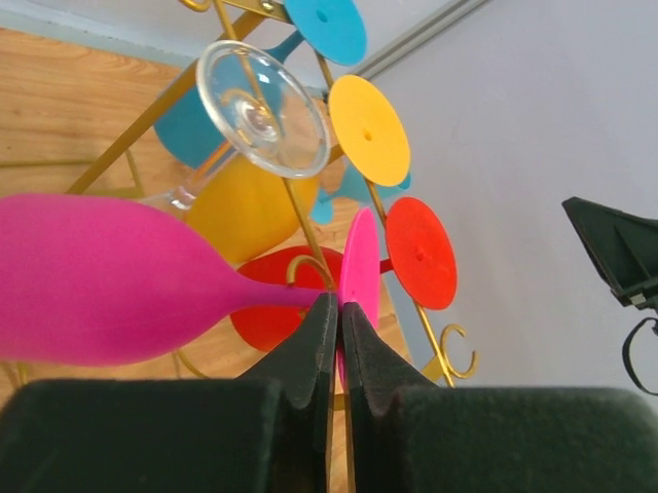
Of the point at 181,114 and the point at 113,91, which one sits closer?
the point at 181,114

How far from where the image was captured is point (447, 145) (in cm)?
81.2

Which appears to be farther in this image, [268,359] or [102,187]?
[102,187]

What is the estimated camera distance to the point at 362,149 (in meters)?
0.271

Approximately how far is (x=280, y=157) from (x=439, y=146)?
2.242ft

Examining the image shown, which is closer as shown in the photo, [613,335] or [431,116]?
[613,335]

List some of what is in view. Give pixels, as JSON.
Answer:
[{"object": "wine glass rack", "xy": [117, 144]}, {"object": "pink wine glass", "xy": [82, 282]}]

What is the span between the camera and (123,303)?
6.70 inches

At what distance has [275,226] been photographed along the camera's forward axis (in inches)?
13.21

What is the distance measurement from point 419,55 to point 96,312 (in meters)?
0.801

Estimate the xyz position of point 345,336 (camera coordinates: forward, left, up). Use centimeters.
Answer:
(10.8, -0.4, -2.2)

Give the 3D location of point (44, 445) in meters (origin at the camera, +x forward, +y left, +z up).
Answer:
(0.031, 0.020, -0.014)

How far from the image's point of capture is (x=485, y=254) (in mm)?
792

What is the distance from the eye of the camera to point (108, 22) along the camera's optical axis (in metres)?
0.556

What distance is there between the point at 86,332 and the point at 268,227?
0.593 feet

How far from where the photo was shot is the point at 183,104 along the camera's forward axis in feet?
1.055

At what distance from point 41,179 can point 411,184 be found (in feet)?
2.023

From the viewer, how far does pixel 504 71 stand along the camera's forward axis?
0.735 metres
